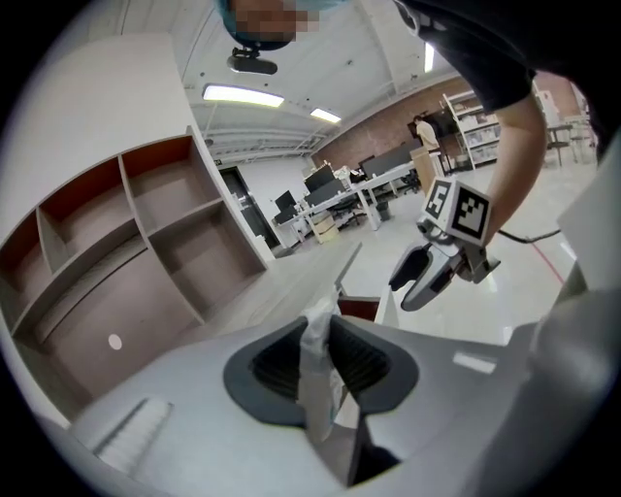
distance from camera to the spot at 292,139: 3.4 m
range offset the spot at 264,167 behind the spot at 370,251: 1.8 m
the spot at 381,216 camera distance: 2.4 m
